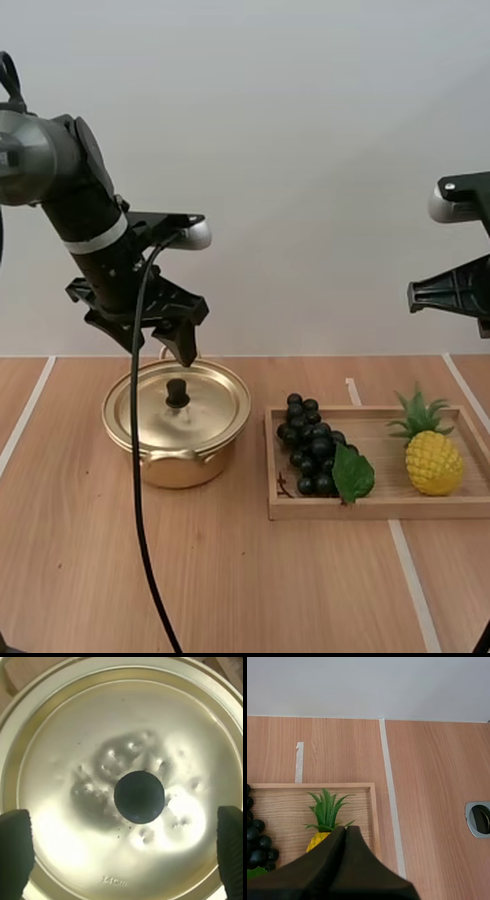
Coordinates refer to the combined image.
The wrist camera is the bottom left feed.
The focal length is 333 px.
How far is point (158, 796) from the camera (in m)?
0.165
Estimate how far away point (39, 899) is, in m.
0.180
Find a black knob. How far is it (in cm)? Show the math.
Location: (139, 796)
Edge pixels: (139, 770), (139, 823)
Size in the image = 823 - 770 = 53 px
Actual size ≈ 2.6 cm
Depth = focal length · actual size / size in the image = 333 · 2.6 / 53 = 16.3 cm
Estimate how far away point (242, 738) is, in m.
0.202
